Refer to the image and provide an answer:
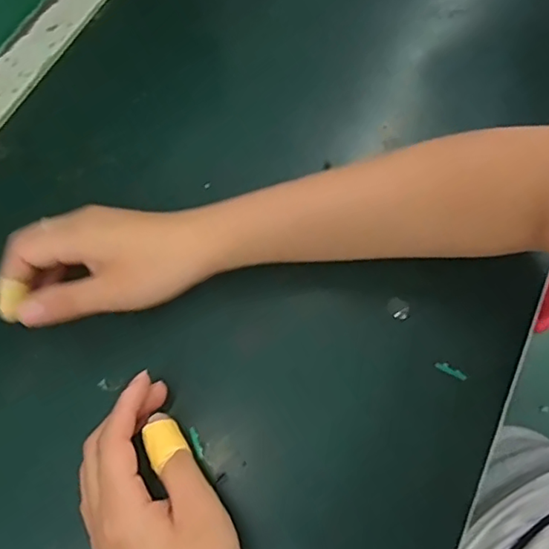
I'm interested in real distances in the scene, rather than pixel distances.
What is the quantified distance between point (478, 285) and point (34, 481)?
0.974 ft

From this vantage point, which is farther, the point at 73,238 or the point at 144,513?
the point at 73,238

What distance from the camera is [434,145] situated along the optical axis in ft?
1.097

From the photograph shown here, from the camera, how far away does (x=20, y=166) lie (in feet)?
1.336

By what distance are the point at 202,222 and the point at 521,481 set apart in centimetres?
33.8

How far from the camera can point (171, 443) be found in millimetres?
300

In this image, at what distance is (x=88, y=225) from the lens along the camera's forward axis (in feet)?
1.093

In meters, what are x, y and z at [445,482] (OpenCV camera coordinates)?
(0.101, 0.122, 0.349)

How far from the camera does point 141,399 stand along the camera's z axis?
0.313 meters

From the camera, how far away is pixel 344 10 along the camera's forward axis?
80.6 centimetres

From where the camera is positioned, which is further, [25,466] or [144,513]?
[25,466]

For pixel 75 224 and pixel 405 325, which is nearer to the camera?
pixel 75 224

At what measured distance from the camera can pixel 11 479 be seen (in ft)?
1.111

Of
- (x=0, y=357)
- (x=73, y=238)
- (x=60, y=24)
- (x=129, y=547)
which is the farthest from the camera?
(x=60, y=24)

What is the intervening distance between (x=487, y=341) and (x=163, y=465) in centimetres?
21.1

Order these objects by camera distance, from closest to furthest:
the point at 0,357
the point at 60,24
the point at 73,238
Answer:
the point at 73,238 → the point at 0,357 → the point at 60,24

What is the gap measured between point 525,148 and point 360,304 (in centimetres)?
13.7

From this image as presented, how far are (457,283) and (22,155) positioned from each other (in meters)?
0.319

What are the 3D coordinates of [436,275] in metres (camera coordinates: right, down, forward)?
(0.106, 0.000, 0.379)

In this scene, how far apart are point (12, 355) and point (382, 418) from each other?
23.6 centimetres

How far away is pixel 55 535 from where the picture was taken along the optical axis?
331 mm

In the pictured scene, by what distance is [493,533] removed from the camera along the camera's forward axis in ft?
1.394

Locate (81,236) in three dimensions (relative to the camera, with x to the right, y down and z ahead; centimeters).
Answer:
(-11.2, -2.2, 32.9)
